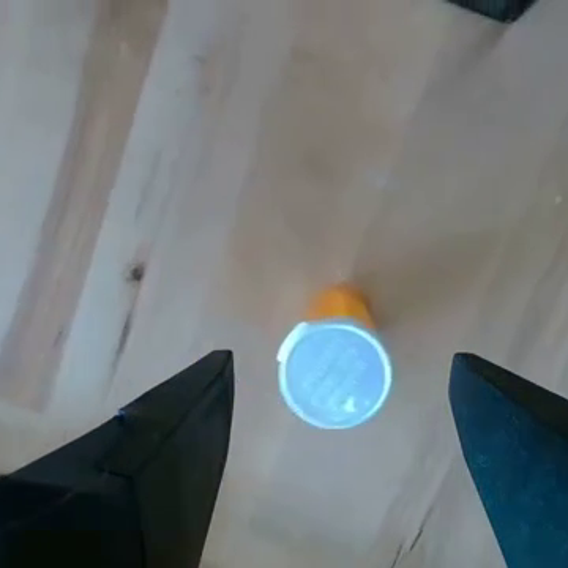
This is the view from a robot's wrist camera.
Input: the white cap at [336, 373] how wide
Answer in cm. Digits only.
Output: 2.8
